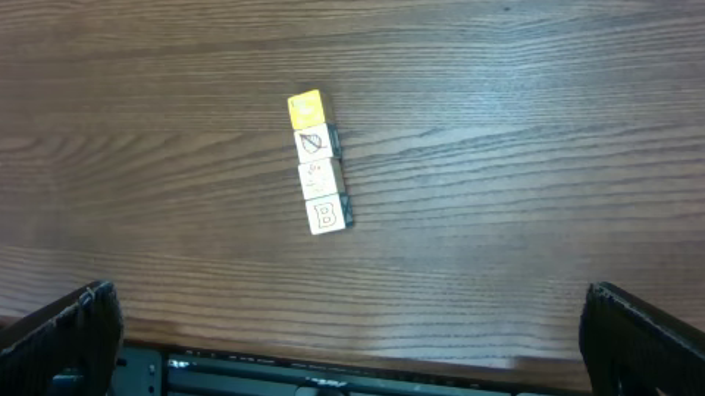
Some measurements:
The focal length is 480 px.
Estimate how far from the lens the block at (328, 209) is. Measure in mm.
399 mm
How far should you strafe to line up with the block at (328, 209) in mm?
19 mm to the left
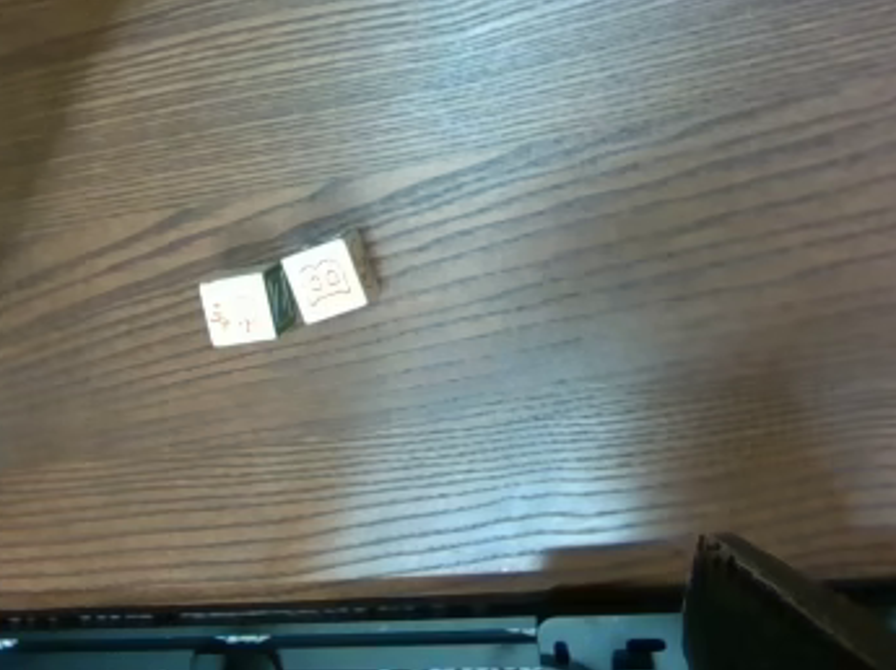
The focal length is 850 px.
Estimate how far from the lens the block at (331, 281) is. Measure in mm.
357 mm
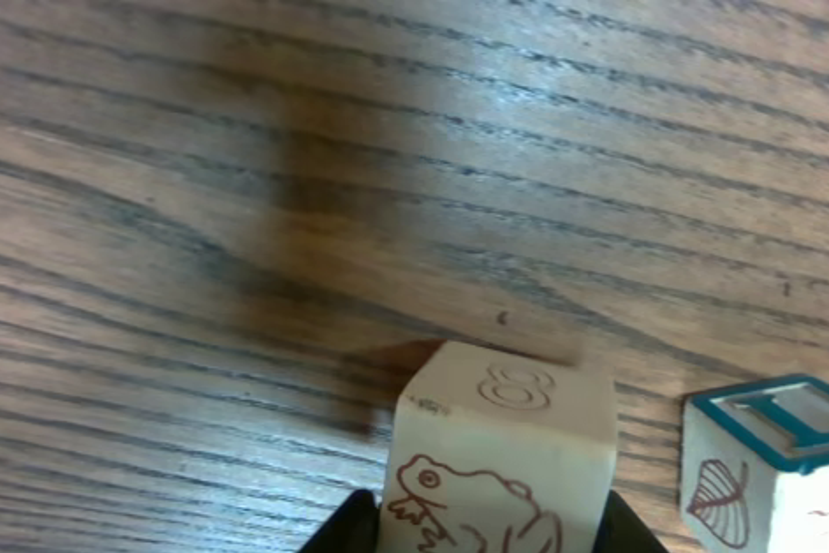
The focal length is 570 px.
Estimate how far from the lens the block at (805, 465) is. Measure in mm.
92 mm
